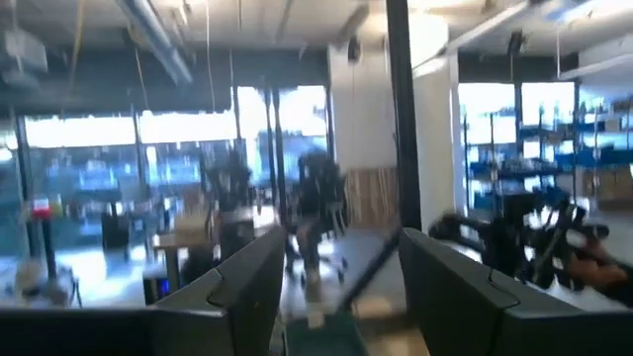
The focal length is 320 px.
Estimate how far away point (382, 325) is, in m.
0.712
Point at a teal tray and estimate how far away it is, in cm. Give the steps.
Location: (334, 339)
Opposite edges: (285, 334), (359, 334)
Size in pixels = 359 - 285 = 74 px
Real size ≈ 14.6 cm
Distance = focal length * real size / size in pixels = 320 * 14.6 / 74 = 63.1 cm
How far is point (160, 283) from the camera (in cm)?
238.4
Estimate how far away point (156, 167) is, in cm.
401.9
